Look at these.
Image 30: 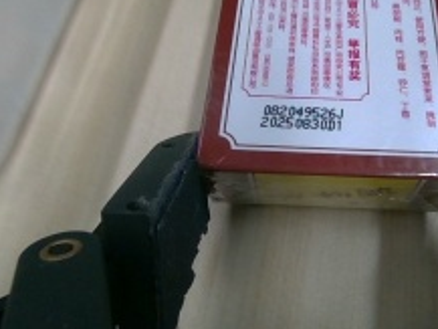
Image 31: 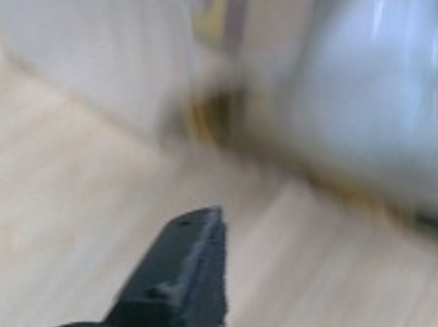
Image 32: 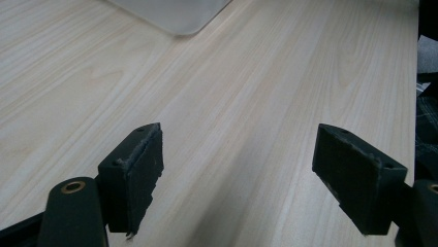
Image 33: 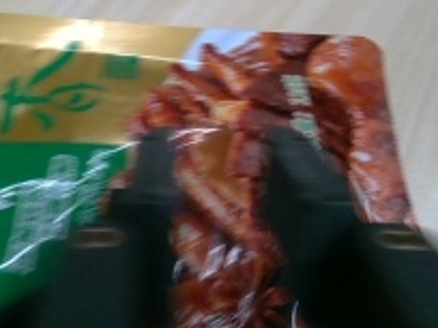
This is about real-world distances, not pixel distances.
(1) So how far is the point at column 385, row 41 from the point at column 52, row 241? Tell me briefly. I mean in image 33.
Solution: My estimate is 157 mm.
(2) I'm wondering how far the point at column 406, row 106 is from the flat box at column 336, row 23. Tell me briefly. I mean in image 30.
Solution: They're about 25 mm apart.
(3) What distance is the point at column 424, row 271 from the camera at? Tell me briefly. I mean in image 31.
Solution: Maybe 218 mm.
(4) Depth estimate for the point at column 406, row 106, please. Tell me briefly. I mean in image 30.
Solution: Maybe 81 mm.
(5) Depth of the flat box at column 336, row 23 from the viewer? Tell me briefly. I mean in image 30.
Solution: Somewhere near 91 mm.
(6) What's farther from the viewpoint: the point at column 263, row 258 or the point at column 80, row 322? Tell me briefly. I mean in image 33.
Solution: The point at column 263, row 258 is the farther one.
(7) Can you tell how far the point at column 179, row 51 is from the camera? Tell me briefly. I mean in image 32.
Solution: It's 196 mm away.
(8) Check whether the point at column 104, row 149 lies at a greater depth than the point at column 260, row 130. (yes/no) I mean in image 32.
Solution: no
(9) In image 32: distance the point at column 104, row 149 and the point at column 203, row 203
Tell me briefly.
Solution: Estimated: 73 mm.
